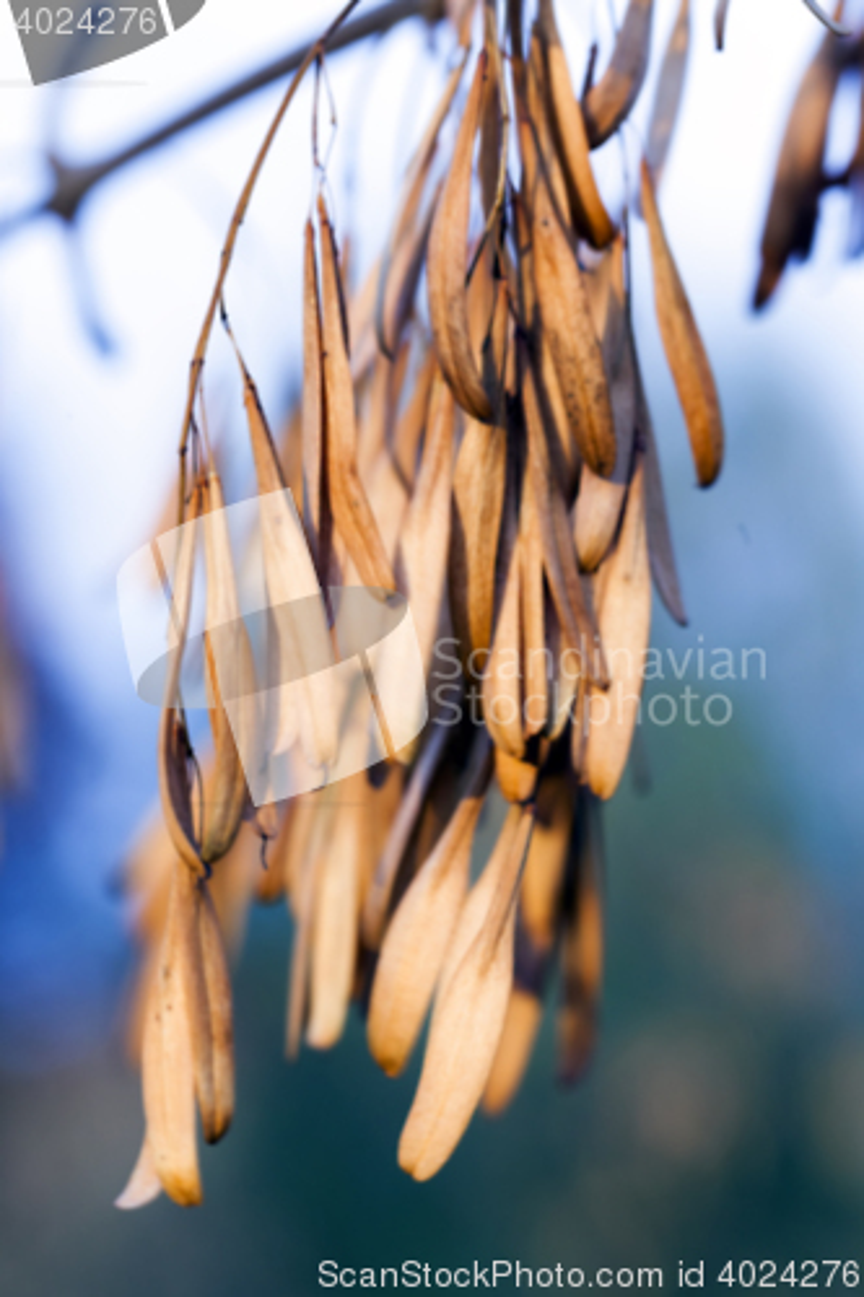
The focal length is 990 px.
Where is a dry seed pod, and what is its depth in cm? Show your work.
Location: (284, 595)
Endpoints: (242, 367), (320, 761)
Span in the image = √((320 - 242)² + (761 - 367)²) = 402 px
True span ≈ 3.8 cm
Distance from the camera = focal length × true span / span in the image = 990 × 3.8 / 402 = 9.4 cm
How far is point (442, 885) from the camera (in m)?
0.099
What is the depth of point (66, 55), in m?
0.099
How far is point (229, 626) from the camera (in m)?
0.095
